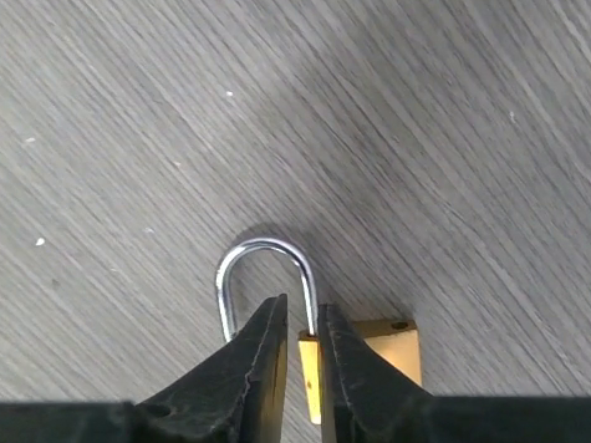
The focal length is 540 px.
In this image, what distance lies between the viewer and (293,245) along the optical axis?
0.160 meters

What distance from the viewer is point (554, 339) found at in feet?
0.550

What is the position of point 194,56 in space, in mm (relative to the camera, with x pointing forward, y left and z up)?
(151, 28, 45)

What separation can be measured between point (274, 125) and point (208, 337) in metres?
0.074

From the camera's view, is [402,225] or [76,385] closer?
[402,225]

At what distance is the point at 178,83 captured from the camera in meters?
0.154

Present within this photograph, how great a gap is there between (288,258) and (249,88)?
52mm

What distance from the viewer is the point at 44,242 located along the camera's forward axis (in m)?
0.174

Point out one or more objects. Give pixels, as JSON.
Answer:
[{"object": "small brass padlock", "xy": [393, 347]}]

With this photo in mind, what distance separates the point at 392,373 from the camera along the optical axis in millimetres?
90

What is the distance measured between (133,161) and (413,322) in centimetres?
9.9

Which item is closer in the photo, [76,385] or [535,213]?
[535,213]

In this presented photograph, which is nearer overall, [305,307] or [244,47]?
[244,47]

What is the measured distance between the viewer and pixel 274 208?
16.3 centimetres

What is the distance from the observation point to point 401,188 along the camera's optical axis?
0.515 feet

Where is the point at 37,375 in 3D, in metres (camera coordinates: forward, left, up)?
(0.191, 0.092, -0.055)

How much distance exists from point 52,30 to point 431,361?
0.151 m

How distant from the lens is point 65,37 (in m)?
0.153
